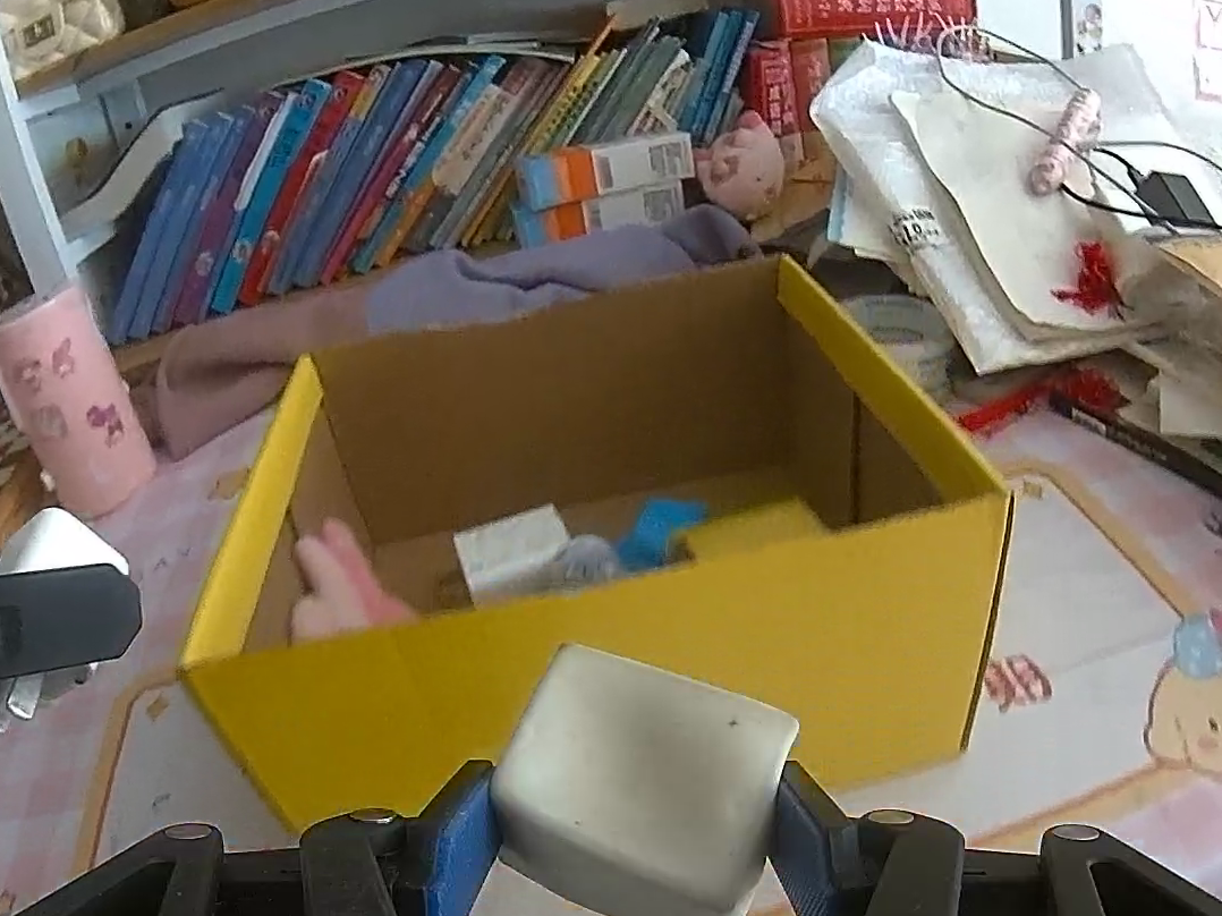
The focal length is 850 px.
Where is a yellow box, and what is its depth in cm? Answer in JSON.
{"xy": [733, 387], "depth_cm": 40.8}
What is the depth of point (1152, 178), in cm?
45.6
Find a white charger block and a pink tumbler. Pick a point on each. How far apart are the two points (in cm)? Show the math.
White charger block: pixel (633, 786), depth ≈ 12.7 cm
Pink tumbler: pixel (47, 352), depth ≈ 45.1 cm
Gap in the image plane ≈ 42.4 cm
Depth gap = 45.1 − 12.7 = 32.4 cm
Total distance = √(gap in the image plane² + depth gap²) = √(42.4² + 32.4²) = 53.4 cm
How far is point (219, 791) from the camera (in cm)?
32.1
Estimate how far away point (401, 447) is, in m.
0.404
